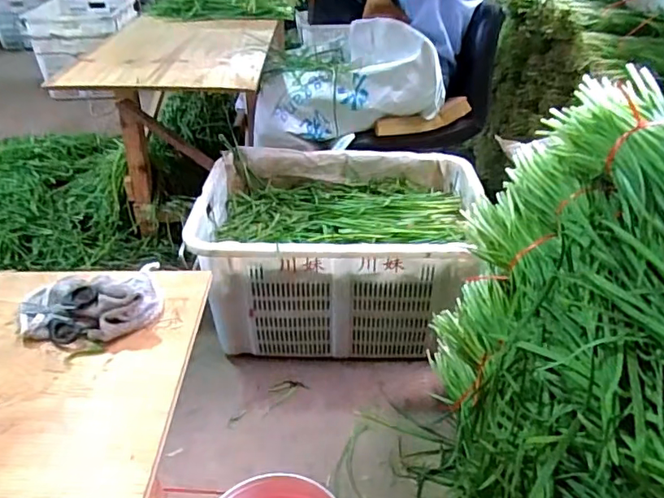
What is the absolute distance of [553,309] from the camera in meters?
0.666

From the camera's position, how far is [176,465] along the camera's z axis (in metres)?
1.071

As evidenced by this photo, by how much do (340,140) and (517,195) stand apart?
815 millimetres

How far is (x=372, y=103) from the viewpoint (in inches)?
57.92

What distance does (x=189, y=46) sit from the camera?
4.881ft

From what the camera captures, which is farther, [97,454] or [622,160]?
[622,160]

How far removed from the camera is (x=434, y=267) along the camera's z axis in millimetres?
1139

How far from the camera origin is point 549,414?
629 mm

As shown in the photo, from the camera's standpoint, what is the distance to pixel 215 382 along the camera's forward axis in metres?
1.272

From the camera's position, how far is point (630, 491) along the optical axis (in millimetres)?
492

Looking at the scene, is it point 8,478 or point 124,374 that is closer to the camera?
point 8,478

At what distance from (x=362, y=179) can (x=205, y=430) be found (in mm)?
784

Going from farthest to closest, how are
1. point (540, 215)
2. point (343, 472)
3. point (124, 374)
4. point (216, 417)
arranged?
point (216, 417) → point (343, 472) → point (540, 215) → point (124, 374)

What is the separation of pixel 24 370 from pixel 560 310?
640 mm

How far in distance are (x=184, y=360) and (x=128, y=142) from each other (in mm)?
1192

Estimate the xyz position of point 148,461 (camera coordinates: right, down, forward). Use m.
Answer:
(-0.176, 0.204, 0.511)

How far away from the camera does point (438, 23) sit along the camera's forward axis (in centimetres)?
148.1

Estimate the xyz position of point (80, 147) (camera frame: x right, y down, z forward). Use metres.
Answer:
(-1.082, -0.436, 2.291)

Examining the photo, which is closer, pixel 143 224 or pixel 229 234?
pixel 229 234

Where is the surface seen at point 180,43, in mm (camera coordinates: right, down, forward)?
(-433, -589, 1523)

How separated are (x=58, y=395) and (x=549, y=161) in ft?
2.284

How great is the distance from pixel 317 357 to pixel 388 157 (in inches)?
23.36

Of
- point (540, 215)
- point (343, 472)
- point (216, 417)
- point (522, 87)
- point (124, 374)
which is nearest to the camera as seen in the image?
point (124, 374)
